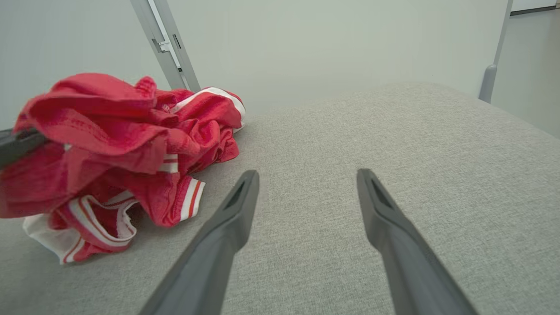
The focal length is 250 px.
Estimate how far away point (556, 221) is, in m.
0.188
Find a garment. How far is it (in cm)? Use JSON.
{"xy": [115, 153], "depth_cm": 16.7}
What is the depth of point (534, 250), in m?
0.174
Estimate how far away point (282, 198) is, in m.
0.250
